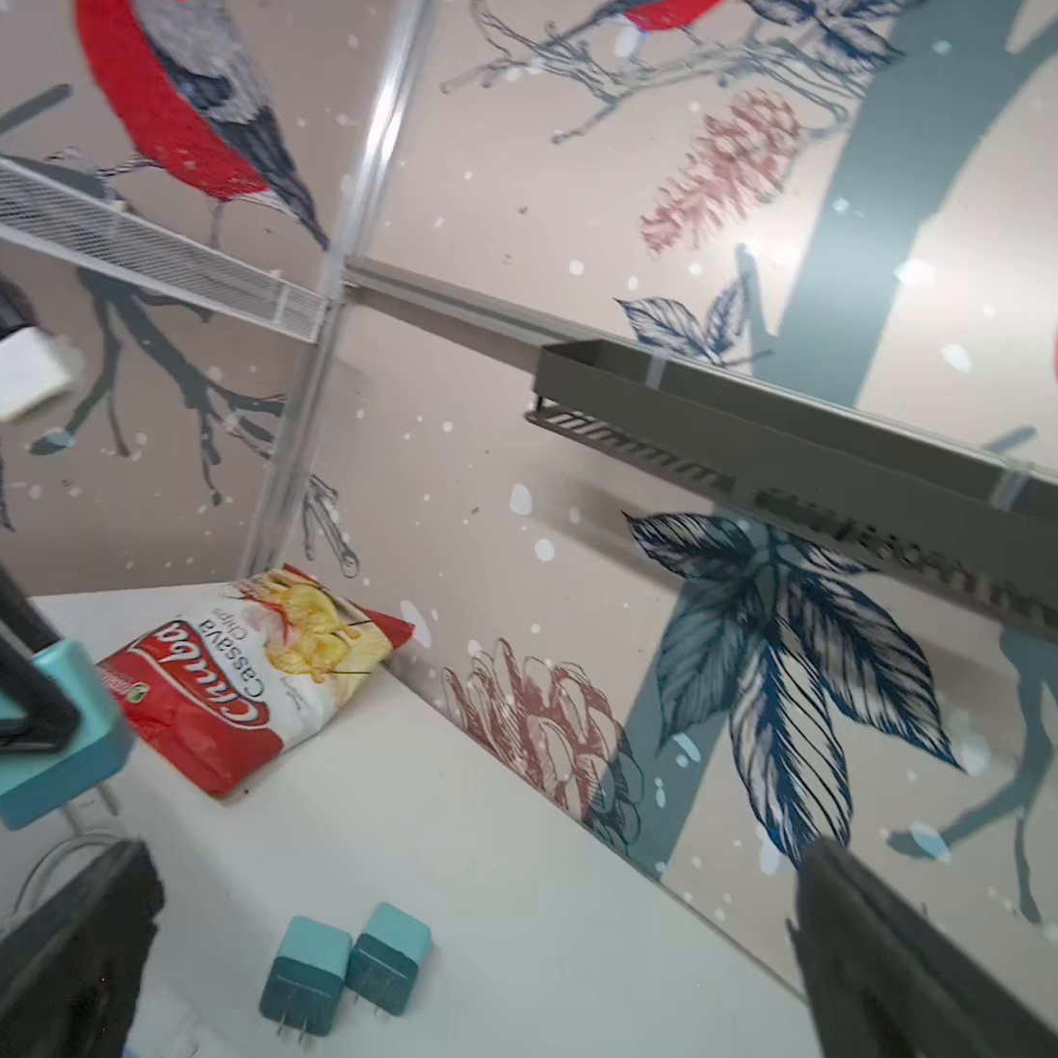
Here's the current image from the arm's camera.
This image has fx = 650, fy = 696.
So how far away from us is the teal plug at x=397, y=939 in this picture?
About 40.0 cm.

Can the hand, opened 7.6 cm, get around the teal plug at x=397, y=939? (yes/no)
Yes.

